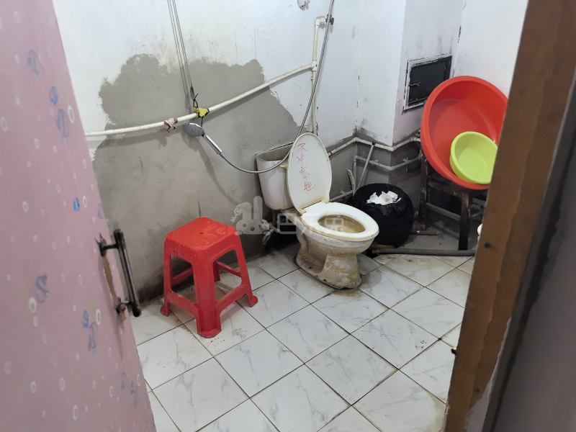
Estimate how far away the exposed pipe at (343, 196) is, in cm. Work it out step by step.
Opposite edges: (330, 201), (354, 190)
Actual size: about 19.2 cm
Size in the image = sqrt((354 - 330)^2 + (201 - 190)^2) = 26 px
Focal length: about 450 px
Depth = focal length * actual size / size in the image = 450 * 19.2 / 26 = 332.3 cm
